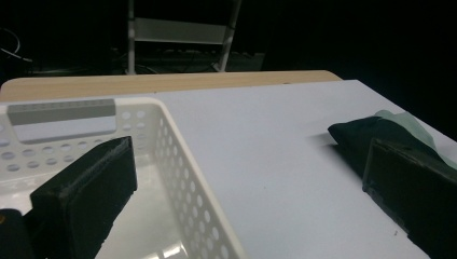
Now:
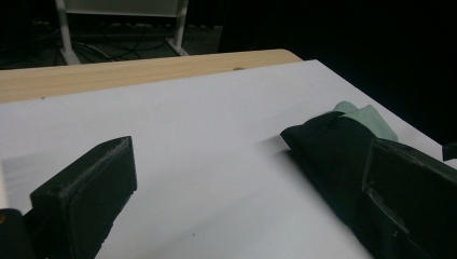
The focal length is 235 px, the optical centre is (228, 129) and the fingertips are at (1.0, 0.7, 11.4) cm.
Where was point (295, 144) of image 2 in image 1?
[341, 136]
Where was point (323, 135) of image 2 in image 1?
[365, 130]
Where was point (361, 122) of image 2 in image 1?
[398, 123]
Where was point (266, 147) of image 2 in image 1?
[315, 140]
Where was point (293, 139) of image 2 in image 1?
[339, 132]
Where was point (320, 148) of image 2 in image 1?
[362, 139]
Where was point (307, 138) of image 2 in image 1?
[352, 133]
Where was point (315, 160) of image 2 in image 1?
[358, 148]
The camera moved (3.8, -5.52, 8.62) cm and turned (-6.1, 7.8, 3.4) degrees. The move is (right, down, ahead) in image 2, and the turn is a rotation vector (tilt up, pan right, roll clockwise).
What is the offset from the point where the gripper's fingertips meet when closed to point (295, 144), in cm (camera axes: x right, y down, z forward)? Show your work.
Same point in image 1: (341, 136)
Lens distortion: small
Corrected for the turn = (341, 136) rotated by (6.1, -7.8, -3.4) degrees = (304, 106)
Disparity in y = 106 − 144 = -38 px
Pixels from centre = 106 − 129 = -23 px
Depth = (focal length × move down − pixels from centre × move ahead) ÷ disparity = (235 × (-5.52) − (-23) × 8.62) ÷ (-38) = (-1297.2 − (-198.26)) ÷ (-38) = -1098.94 ÷ (-38) = 28.9 cm
Right of the camera = (x − centre x) × depth ÷ focal length = (295 − 228) × 28.9 ÷ 235 = 8.2 cm
Down from the camera = (y − centre y) × depth ÷ focal length = (144 − 129) × 28.9 ÷ 235 = 1.8 cm
Offset = (right, down, depth) − fingertips = (8.2, 1.8, 28.9) − (1.0, 0.7, 11.4) = (7.2, 1.1, 17.5) cm
Between the fingers? no
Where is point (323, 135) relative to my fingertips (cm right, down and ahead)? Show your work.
Same point in image 1: (365, 130)
Lens distortion: small
Corrected for the turn = (365, 130) rotated by (6.1, -7.8, -3.4) degrees = (325, 99)
Disparity in y = 99 − 135 = -36 px
Pixels from centre = 99 − 129 = -30 px
Depth = (focal length × move down − pixels from centre × move ahead) ÷ disparity = (235 × (-5.52) − (-30) × 8.62) ÷ (-36) = (-1297.2 − (-258.6)) ÷ (-36) = -1038.6 ÷ (-36) = 28.8 cm
Right of the camera = (x − centre x) × depth ÷ focal length = (323 − 228) × 28.8 ÷ 235 = 11.6 cm
Down from the camera = (y − centre y) × depth ÷ focal length = (135 − 129) × 28.8 ÷ 235 = 0.7 cm
Offset = (right, down, depth) − fingertips = (11.6, 0.7, 28.8) − (1.0, 0.7, 11.4) = (10.6, 0.0, 17.4) cm
Between the fingers? no
